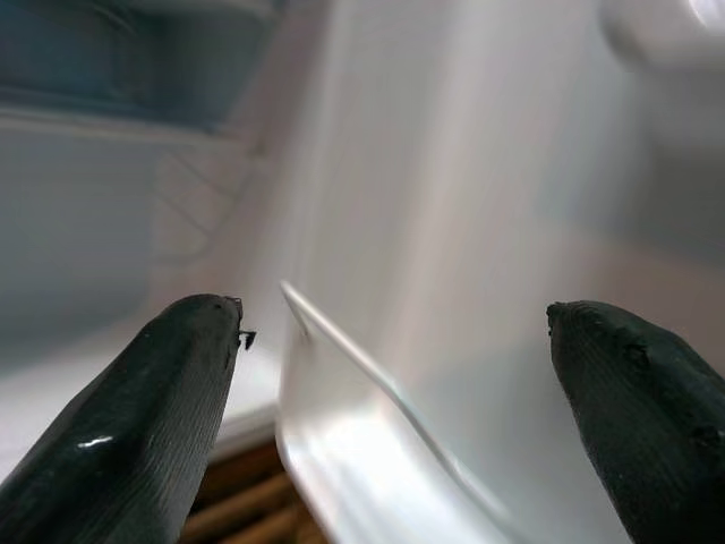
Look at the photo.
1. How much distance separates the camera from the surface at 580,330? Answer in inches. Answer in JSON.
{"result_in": 3.4}
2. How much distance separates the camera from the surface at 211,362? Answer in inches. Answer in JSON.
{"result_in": 3.1}
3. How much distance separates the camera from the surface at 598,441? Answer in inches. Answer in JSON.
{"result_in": 3.2}
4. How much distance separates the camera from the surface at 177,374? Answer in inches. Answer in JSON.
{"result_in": 2.6}
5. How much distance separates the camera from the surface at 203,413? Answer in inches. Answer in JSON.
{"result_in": 3.0}
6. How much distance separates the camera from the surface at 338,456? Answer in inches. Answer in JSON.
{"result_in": 10.1}
